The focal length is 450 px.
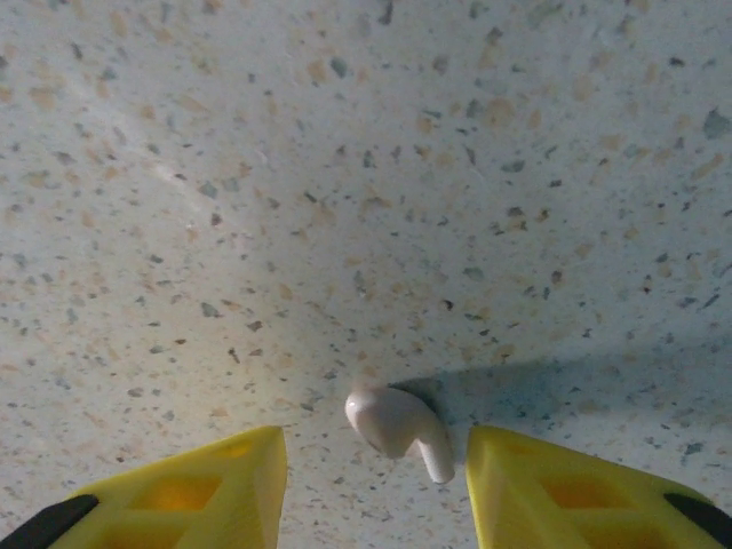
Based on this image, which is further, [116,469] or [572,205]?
[116,469]

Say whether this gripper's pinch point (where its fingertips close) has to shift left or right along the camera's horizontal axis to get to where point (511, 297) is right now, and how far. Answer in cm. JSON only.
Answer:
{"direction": "right", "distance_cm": 2.6}

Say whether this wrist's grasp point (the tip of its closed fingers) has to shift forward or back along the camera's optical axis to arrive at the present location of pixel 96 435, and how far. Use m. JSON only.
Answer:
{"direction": "forward", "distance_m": 0.024}

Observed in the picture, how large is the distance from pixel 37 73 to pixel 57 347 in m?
0.061

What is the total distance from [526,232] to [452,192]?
0.015m

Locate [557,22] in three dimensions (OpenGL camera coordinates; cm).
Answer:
(2.7, 3.7, -6.3)

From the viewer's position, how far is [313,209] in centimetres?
8.1

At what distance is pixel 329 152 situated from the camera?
75 millimetres

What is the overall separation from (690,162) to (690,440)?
2.54 inches

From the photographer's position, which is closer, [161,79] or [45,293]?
[161,79]

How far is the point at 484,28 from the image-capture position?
0.064 m

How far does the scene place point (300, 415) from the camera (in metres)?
0.106

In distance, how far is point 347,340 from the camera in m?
0.094

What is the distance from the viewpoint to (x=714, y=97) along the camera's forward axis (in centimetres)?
6.6

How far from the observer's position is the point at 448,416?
0.102 metres

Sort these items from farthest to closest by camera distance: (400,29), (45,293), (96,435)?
(96,435) > (45,293) > (400,29)

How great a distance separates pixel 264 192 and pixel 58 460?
105 millimetres

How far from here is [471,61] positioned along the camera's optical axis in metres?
0.067

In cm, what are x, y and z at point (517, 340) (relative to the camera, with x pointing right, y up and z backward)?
(3.0, -1.2, -9.0)

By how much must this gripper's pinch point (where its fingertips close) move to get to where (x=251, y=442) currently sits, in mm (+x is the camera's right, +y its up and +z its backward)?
(-22, 5, 13)

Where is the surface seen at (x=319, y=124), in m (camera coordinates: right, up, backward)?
(-0.008, 0.025, -0.073)

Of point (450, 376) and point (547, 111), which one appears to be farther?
point (450, 376)

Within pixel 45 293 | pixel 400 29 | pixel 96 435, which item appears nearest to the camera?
pixel 400 29

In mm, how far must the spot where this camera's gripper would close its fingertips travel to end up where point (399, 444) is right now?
8

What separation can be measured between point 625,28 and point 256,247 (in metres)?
0.069

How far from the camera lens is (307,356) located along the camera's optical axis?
9.7 centimetres

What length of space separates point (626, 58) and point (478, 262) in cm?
3.8
